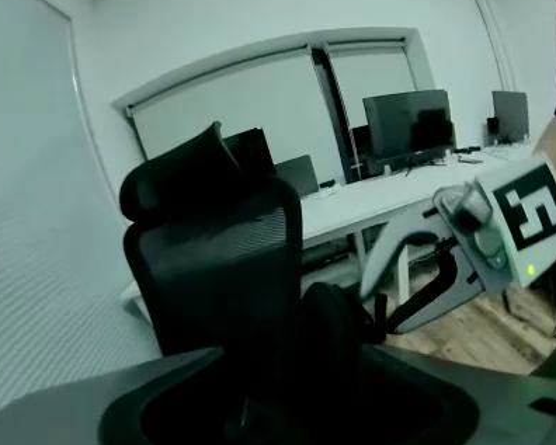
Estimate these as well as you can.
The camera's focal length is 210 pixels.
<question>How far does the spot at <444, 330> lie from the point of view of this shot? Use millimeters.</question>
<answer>Close to 899 mm.</answer>
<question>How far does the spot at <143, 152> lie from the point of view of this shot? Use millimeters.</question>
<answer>Close to 1477 mm.</answer>
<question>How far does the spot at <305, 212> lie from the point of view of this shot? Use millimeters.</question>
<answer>Close to 1051 mm.</answer>
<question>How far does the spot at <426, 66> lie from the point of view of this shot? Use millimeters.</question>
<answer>Close to 1319 mm.</answer>
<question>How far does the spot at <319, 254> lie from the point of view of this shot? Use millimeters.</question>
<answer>Close to 2044 mm.</answer>
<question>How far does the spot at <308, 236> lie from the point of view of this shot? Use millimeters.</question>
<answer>Close to 789 mm.</answer>
